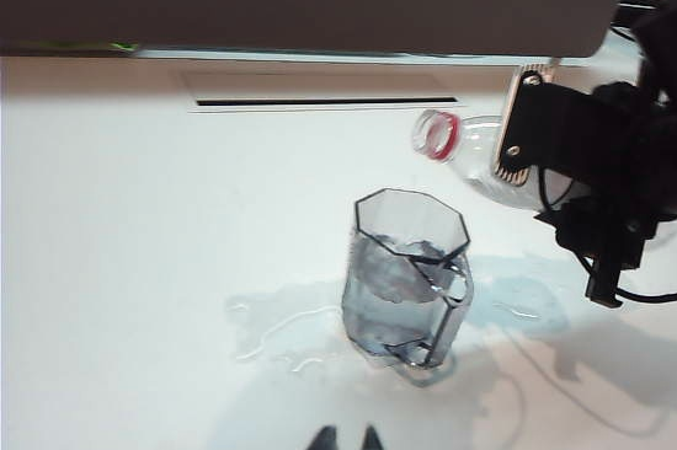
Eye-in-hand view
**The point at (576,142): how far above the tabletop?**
18.7 cm.

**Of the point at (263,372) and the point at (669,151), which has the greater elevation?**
The point at (669,151).

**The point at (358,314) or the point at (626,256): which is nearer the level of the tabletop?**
The point at (358,314).

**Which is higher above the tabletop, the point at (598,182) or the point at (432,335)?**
The point at (598,182).

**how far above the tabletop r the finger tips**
23.0 cm.

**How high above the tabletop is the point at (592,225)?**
13.5 cm.

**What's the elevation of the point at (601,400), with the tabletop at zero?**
0.0 cm.

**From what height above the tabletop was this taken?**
31.6 cm.

